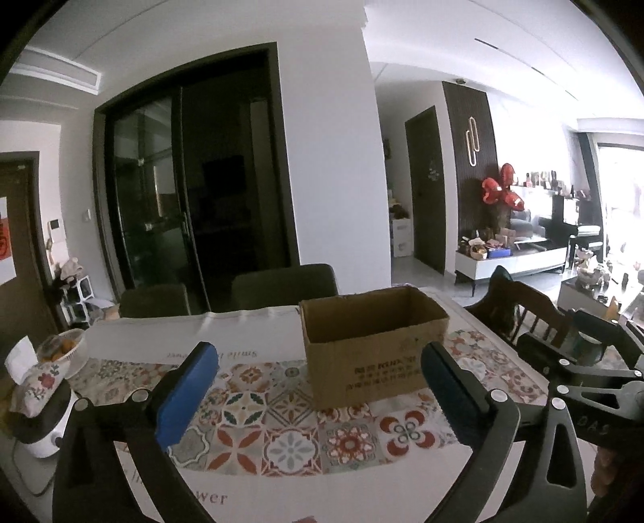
lens-to-surface at [506, 180] distance ... 2.08m
the surface at [285, 106] vs the surface at [371, 463] nearer ... the surface at [371, 463]
distance from the surface at [506, 180] to the surface at [371, 463] ... 3.04m
point-to-point distance the surface at [232, 373]–the surface at [312, 169] ... 1.23m
the surface at [514, 399] ↔ the surface at [285, 106] distance ... 1.65m
depth margin the surface at [312, 169] over the surface at [514, 399] ... 1.08m
